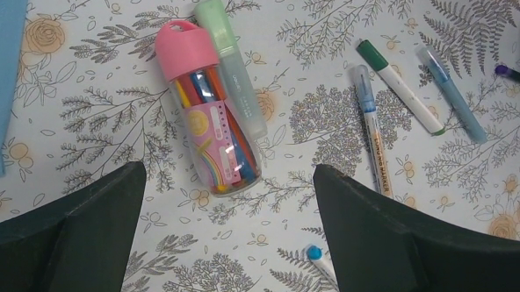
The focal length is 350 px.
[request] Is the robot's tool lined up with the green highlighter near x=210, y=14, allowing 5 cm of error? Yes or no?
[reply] yes
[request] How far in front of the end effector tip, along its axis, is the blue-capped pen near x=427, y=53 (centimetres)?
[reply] approximately 18.6 cm
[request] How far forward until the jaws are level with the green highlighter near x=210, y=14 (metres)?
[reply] approximately 0.159 m
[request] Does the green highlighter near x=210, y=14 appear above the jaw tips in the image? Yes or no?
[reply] yes
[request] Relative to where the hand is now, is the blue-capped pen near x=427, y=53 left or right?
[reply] right
